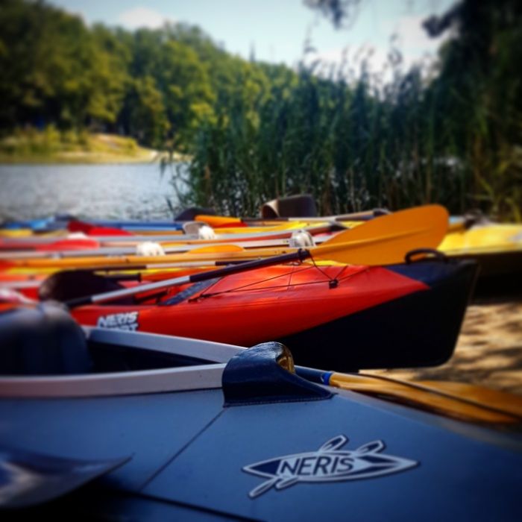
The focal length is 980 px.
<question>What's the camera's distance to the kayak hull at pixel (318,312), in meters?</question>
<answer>3.359</answer>
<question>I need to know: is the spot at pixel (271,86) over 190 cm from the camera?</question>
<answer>yes</answer>
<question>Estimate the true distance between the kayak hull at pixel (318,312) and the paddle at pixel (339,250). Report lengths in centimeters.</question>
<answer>24.5</answer>
